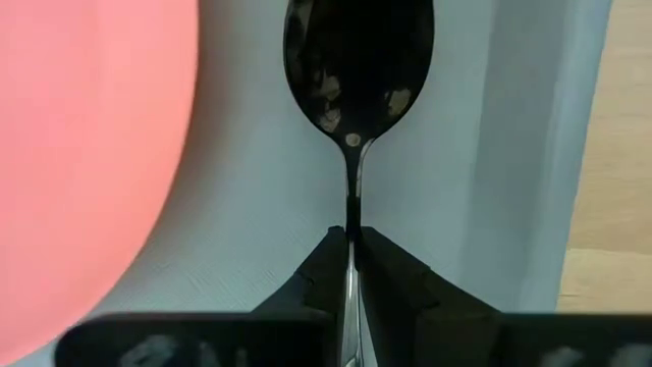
(1) Compared with the jaws, is the tray @ [479, 152] on the left or the right?
Solution: Right.
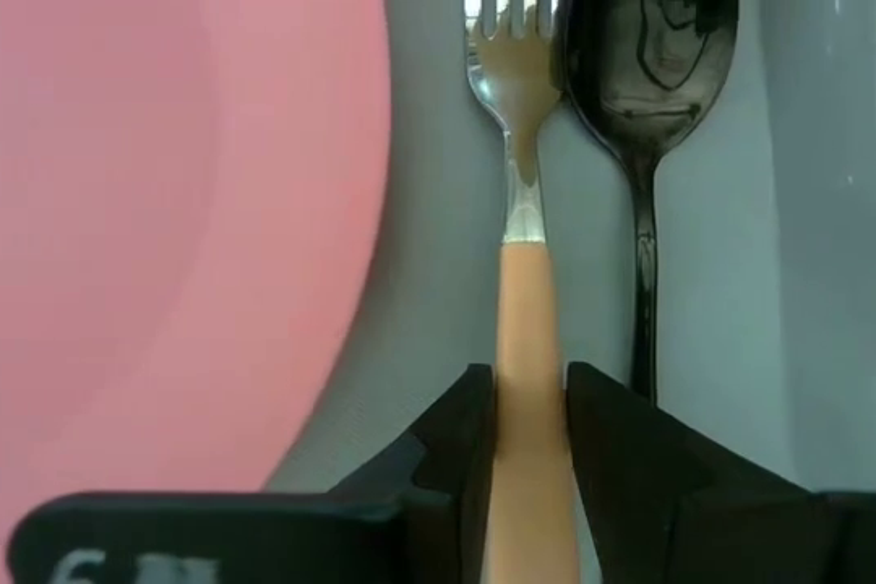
(2) Compared with the jaws, is the dark spoon @ [648, 98] on the left or the right?
Solution: Right.
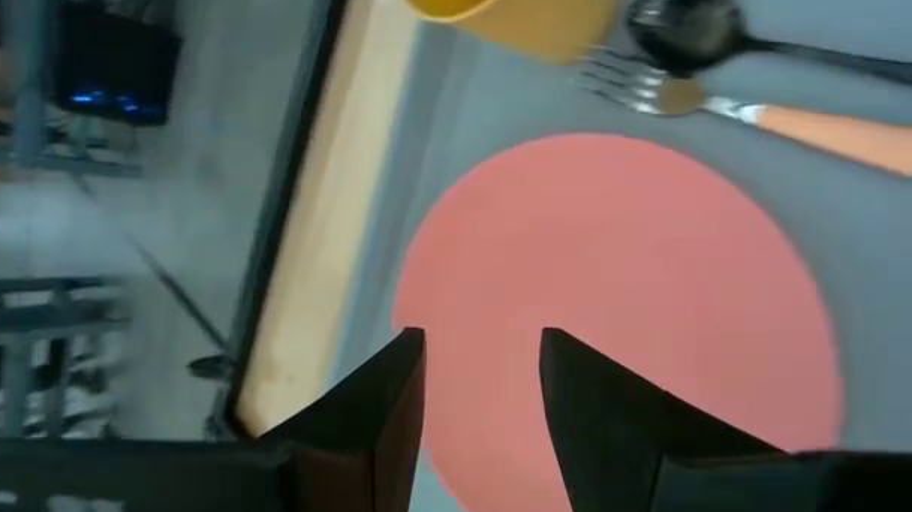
(3) Compared with the jaws, is the fork @ [770, 117] on the left or the right?
Solution: Right.
